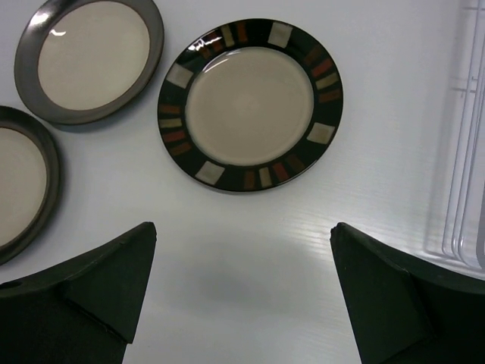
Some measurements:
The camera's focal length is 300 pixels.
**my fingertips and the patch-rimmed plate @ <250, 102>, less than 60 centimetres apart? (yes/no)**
Yes.

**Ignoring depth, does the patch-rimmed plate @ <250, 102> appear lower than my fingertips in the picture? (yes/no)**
No.

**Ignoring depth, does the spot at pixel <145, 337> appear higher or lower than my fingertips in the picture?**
Lower.

